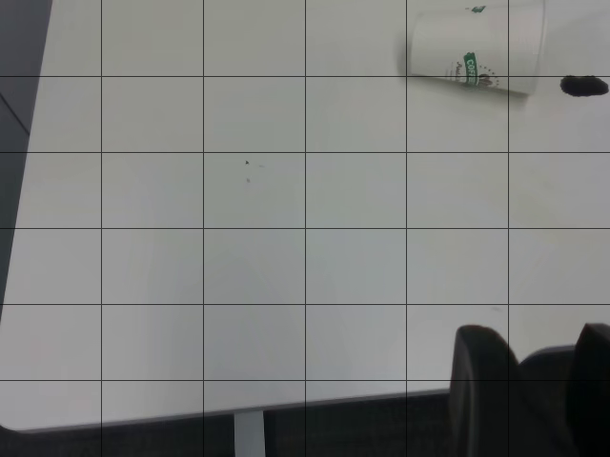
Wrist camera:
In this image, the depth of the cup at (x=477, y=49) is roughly 0.55 m.
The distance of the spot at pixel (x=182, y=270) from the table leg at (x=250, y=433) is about 0.74 m.
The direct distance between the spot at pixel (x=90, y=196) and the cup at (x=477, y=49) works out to 0.39 m.
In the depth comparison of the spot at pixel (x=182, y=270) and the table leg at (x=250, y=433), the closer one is the spot at pixel (x=182, y=270).
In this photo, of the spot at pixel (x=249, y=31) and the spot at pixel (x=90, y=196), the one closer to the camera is the spot at pixel (x=90, y=196).
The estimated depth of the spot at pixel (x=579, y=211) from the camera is 0.53 m.
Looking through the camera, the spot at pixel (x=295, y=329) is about 0.49 m away.
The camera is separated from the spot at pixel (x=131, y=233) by 0.54 m.
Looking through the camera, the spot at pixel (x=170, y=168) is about 0.57 m away.
